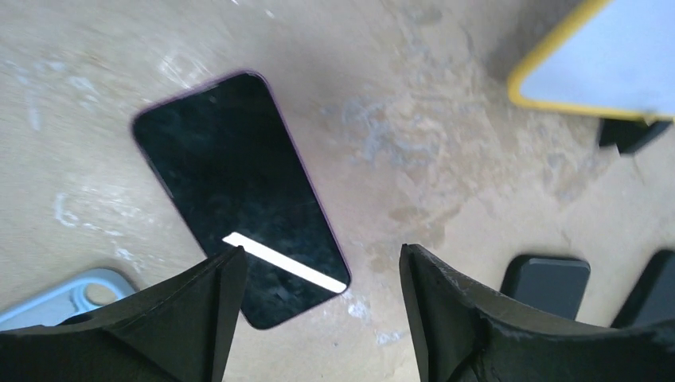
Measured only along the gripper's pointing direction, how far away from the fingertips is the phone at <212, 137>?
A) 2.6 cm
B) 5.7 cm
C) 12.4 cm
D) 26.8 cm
B)
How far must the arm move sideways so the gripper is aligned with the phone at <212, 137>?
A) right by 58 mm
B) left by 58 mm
B)
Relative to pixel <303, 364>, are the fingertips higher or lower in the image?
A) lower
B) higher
B)
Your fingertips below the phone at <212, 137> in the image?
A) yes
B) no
A)
